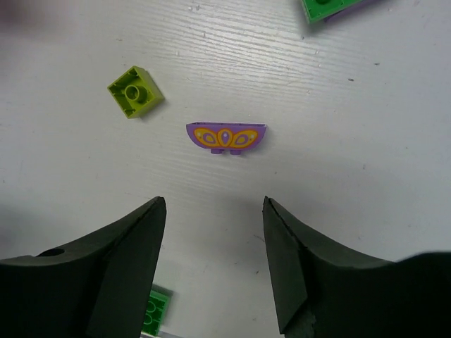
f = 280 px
Prompt: I want to know how far the yellow-green lego located at (134, 91) is from the camera.
A) 24.1cm B) 2.7cm C) 11.6cm D) 5.6cm
Response: A

Prompt: How far should the hand move laterally to line up with the green lego located at (153, 311)?
A) left 6.8cm B) right 6.8cm
Response: A

Prompt: The yellow-green lego located at (134, 91) sideways from the fingers: how far?
A) right 7.4cm B) left 7.4cm
Response: B

Prompt: Find the depth of the green lego located at (153, 311).
A) 28.1cm B) 85.8cm C) 16.1cm D) 49.1cm
Response: A

